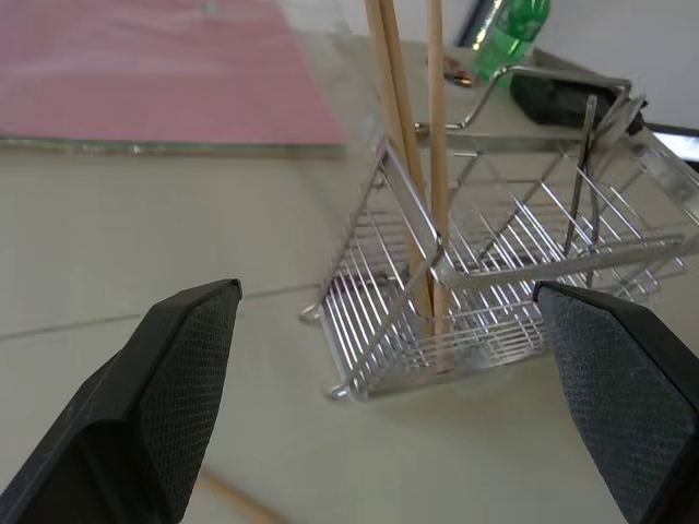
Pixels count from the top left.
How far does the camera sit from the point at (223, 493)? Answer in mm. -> The distance between the lens and the point at (223, 493) is 210 mm.
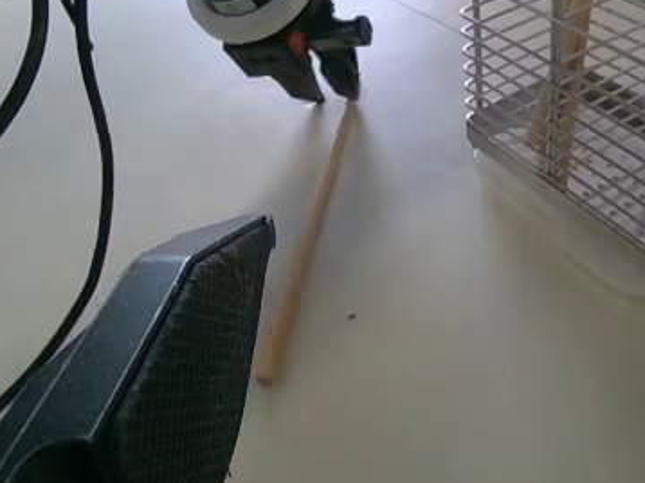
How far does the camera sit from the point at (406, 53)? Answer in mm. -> The distance between the lens and the point at (406, 53) is 472 mm.
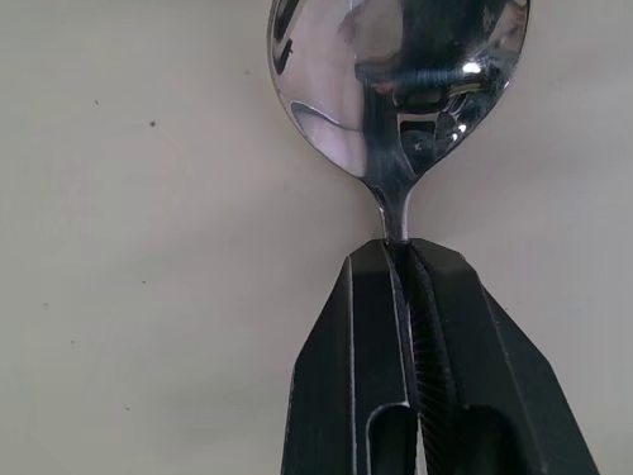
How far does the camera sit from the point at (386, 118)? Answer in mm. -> The distance between the lens and the point at (386, 118) is 92 mm.
